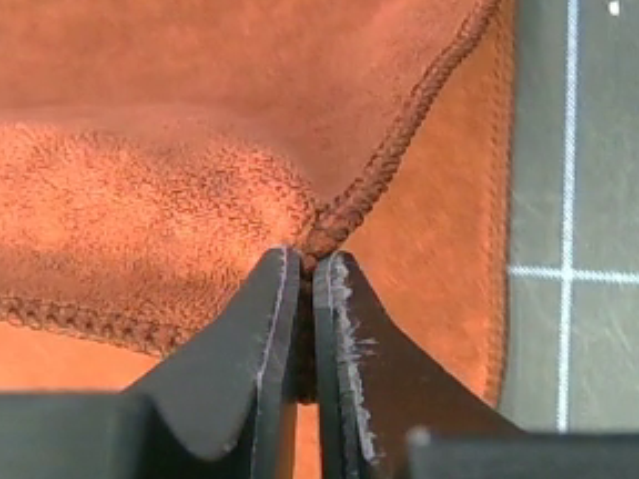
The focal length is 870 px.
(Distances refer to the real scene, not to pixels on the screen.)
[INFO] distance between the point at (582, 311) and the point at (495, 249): 3.6 centimeters
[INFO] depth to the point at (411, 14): 28.3 centimeters
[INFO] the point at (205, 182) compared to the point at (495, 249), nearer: The point at (205, 182)
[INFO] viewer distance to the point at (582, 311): 29.8 centimeters
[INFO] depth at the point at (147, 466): 3.6 centimeters
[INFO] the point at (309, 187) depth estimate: 16.6 centimeters
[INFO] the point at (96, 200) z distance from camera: 17.9 centimeters
